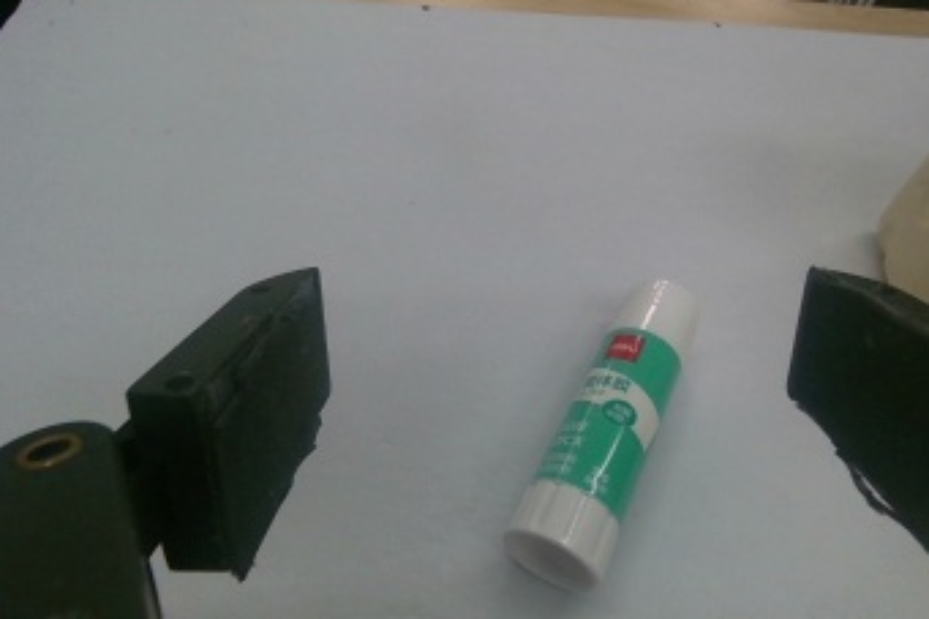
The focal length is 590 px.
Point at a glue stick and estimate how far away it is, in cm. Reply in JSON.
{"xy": [559, 535], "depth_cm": 13.3}
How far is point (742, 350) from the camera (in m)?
0.21
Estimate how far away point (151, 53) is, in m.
0.28
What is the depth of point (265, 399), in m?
0.07
